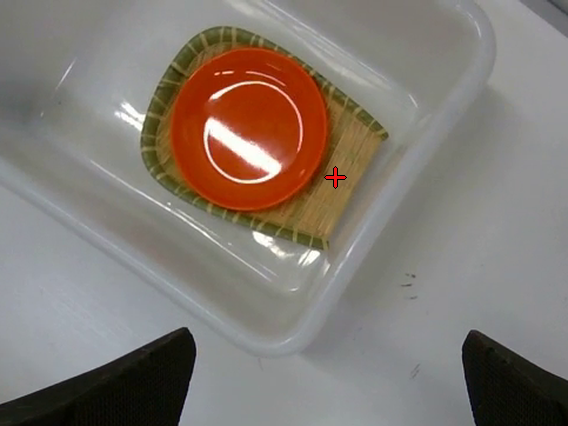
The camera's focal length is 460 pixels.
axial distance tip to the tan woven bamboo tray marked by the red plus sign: 27.3 cm.
